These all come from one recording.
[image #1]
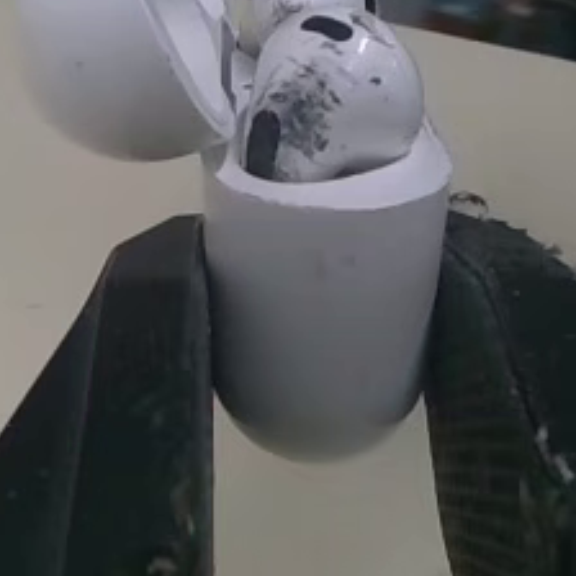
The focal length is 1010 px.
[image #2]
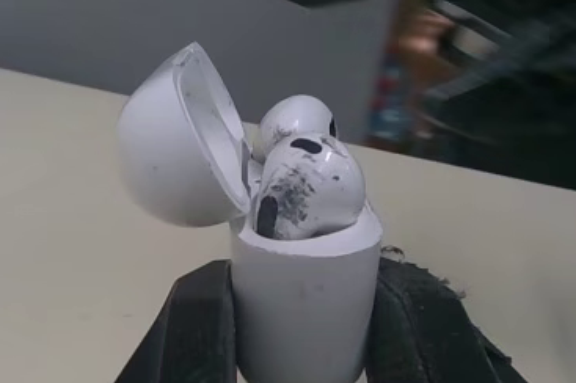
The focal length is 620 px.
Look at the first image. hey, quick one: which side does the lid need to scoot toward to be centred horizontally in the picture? right
